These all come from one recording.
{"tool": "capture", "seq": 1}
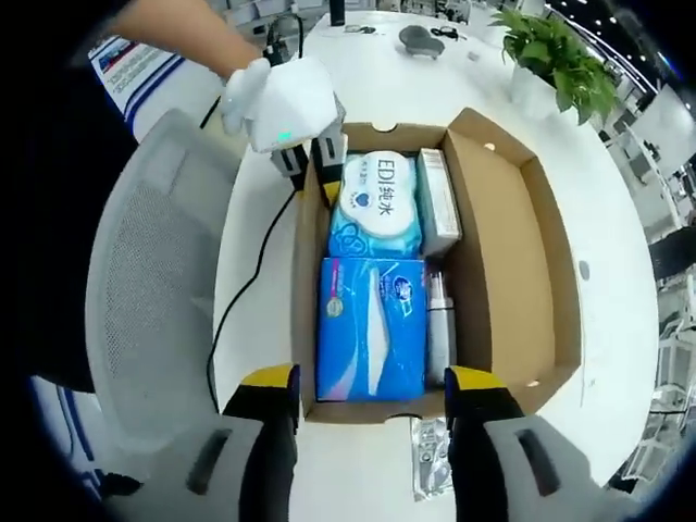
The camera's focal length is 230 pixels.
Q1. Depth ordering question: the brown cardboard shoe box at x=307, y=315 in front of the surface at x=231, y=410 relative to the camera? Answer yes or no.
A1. No.

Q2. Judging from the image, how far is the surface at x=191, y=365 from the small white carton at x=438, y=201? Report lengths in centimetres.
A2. I get 36.7 centimetres.

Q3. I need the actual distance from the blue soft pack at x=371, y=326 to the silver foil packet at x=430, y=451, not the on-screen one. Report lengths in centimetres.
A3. 18.8 centimetres

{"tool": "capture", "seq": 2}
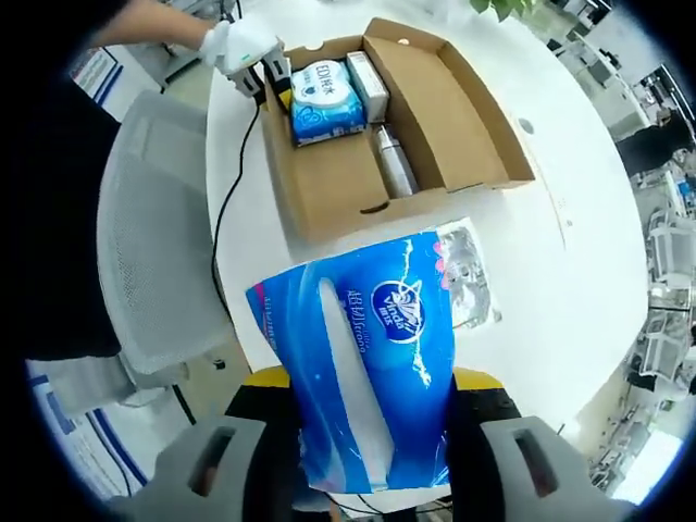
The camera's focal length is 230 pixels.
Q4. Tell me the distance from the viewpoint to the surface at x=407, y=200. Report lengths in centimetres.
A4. 20.5 centimetres, roughly.

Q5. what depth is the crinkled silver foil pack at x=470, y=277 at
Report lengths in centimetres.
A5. Estimated at 29.2 centimetres.

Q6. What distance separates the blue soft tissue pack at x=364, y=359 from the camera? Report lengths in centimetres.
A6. The blue soft tissue pack at x=364, y=359 sits about 7.6 centimetres away.

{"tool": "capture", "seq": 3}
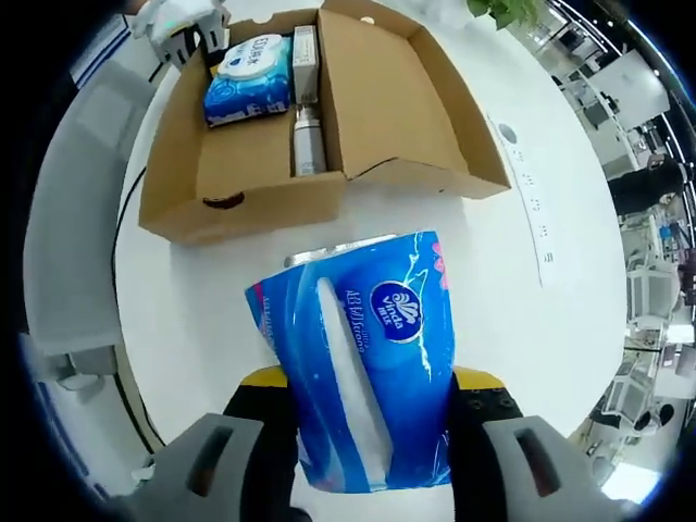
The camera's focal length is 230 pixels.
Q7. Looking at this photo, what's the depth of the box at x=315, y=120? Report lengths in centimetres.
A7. Approximately 18.7 centimetres.

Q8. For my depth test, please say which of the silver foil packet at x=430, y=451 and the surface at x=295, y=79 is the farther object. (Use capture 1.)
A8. The silver foil packet at x=430, y=451 is more distant.

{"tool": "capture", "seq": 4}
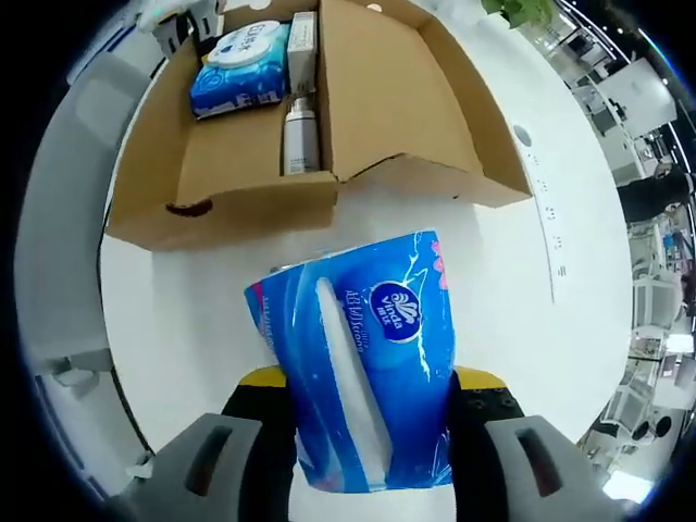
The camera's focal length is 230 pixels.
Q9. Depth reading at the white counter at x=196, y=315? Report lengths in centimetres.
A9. 15.3 centimetres, roughly.

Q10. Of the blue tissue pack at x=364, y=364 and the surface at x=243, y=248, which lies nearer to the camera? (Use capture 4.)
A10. I'd say the blue tissue pack at x=364, y=364.

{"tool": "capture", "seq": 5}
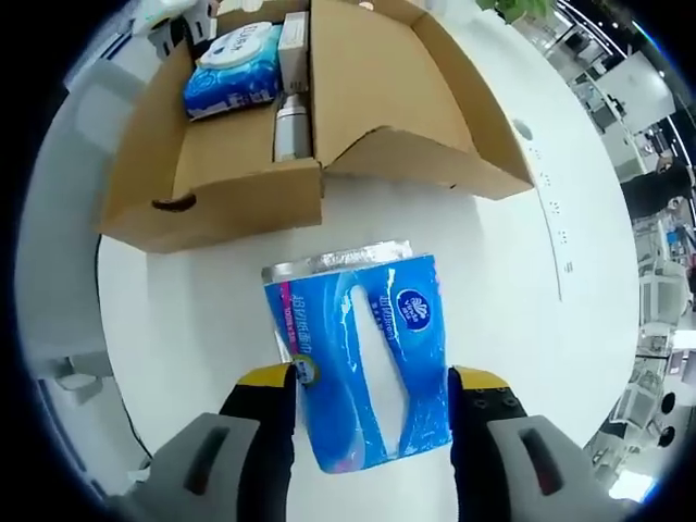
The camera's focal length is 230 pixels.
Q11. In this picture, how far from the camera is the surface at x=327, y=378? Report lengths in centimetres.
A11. I'd estimate 10.0 centimetres.

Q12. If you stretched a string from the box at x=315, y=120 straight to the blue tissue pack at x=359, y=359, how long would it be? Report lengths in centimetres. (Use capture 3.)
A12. The distance is about 21.3 centimetres.

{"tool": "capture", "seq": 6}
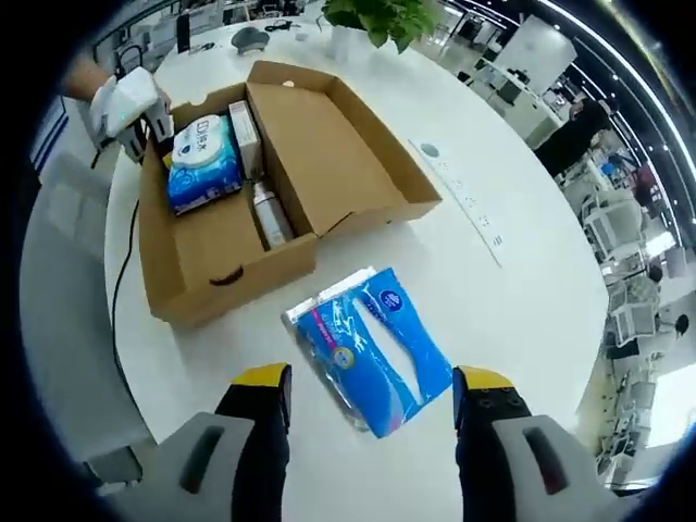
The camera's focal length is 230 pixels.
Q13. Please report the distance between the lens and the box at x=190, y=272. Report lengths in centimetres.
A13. About 20.4 centimetres.

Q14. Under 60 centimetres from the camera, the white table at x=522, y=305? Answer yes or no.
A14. Yes.

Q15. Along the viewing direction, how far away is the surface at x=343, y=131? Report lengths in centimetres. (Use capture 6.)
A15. Close to 27.5 centimetres.

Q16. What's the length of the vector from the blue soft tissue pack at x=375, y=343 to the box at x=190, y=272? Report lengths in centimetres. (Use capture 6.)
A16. 21.5 centimetres or so.

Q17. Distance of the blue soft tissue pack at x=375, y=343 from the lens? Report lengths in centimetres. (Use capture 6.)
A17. The blue soft tissue pack at x=375, y=343 sits about 17.6 centimetres away.

